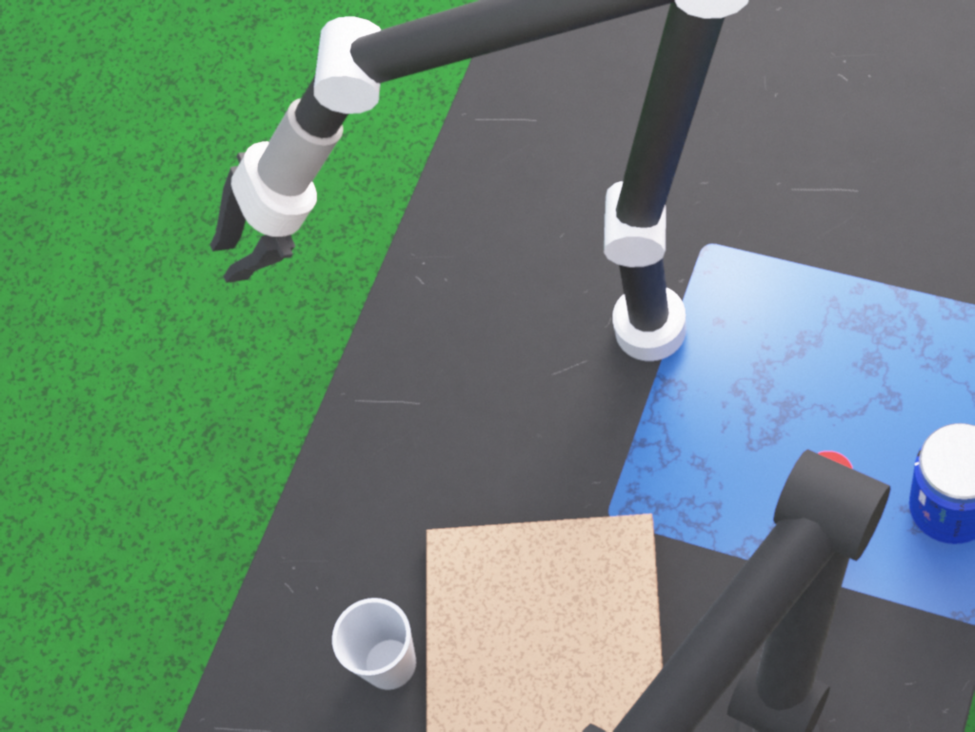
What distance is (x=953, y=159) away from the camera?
1.701 m

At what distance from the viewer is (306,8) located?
3.018 metres

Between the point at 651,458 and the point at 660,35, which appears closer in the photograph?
the point at 651,458

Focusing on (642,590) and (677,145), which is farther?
(642,590)

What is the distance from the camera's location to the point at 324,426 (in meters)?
1.675

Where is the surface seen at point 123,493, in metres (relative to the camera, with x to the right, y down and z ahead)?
(-0.557, 0.194, 2.643)

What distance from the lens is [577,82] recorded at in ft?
5.945

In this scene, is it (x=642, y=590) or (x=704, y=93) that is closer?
(x=642, y=590)

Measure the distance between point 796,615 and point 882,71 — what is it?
72.7 centimetres

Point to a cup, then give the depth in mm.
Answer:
(375,642), 1559 mm

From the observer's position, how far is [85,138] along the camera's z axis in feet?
9.723

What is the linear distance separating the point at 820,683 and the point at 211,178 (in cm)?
179.3

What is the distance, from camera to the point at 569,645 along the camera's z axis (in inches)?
59.70

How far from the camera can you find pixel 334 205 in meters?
2.822

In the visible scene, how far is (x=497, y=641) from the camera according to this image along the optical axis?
152.8 cm

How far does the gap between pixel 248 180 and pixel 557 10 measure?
36.8 cm

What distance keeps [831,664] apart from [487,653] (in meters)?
0.300

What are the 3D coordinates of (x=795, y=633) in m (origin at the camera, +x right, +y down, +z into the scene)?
(0.224, 0.194, 1.256)
